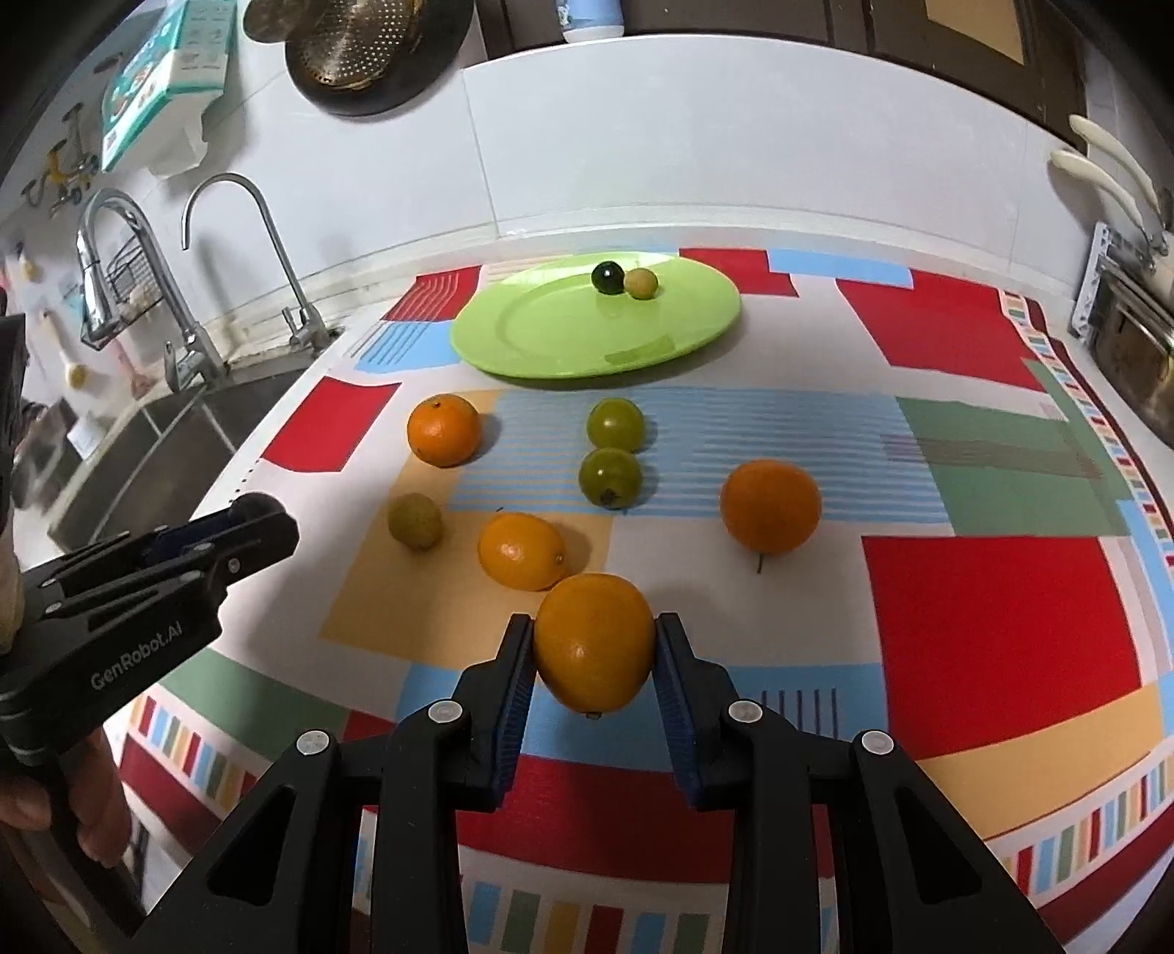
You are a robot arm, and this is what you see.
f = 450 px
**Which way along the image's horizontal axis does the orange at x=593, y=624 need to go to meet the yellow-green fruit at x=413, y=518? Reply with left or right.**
left

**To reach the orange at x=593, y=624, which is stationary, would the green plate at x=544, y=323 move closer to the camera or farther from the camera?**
closer

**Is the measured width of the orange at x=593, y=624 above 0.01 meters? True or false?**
true

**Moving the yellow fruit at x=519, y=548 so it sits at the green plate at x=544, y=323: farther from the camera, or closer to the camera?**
farther

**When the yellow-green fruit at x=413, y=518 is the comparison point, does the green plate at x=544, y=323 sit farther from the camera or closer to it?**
farther

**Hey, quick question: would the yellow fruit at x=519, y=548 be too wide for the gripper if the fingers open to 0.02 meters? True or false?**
true

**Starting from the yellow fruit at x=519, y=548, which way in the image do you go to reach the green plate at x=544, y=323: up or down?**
up

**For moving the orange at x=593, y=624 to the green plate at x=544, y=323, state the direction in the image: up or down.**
up

